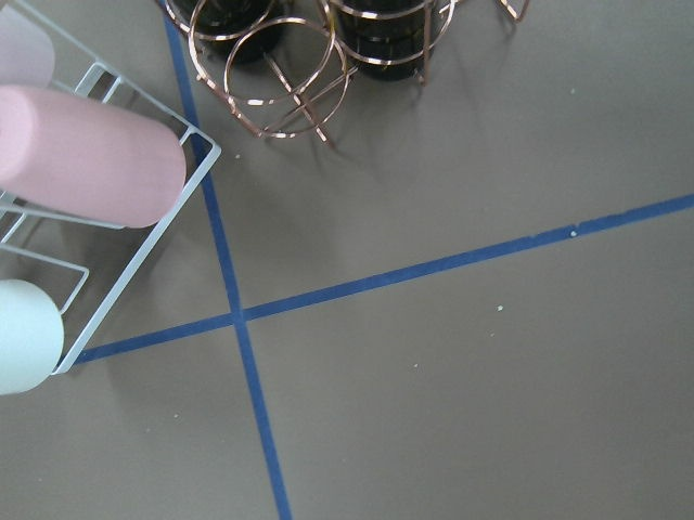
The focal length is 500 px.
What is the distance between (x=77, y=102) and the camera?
284 millimetres

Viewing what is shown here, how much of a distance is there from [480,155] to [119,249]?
29.7 centimetres

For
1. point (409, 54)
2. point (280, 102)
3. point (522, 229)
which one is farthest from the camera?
point (280, 102)

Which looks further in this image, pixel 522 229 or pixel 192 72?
pixel 192 72

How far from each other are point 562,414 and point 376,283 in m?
0.164

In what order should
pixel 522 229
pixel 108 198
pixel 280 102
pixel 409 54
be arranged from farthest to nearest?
pixel 280 102
pixel 522 229
pixel 409 54
pixel 108 198

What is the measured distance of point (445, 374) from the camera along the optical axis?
0.376 metres

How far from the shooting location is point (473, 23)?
0.395m

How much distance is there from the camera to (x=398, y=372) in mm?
381

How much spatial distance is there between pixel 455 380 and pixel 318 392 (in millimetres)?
104

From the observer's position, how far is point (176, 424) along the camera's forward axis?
15.61 inches

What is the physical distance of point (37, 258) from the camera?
1.372 feet

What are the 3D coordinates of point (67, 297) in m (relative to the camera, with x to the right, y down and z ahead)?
(-0.229, 0.028, 0.413)

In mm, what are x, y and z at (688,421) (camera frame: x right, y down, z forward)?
(241, 113, 355)

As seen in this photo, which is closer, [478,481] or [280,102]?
[478,481]

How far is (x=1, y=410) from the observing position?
1.357 ft

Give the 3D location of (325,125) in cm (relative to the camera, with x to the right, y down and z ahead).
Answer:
(-1.7, -11.0, 40.1)

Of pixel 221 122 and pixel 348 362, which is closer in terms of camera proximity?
pixel 348 362

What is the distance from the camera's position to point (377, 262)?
1.275 feet

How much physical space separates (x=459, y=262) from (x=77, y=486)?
0.350m

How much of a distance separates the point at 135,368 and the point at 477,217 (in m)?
0.295

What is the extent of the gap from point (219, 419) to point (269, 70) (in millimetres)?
281

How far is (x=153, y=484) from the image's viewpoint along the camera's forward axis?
395 millimetres
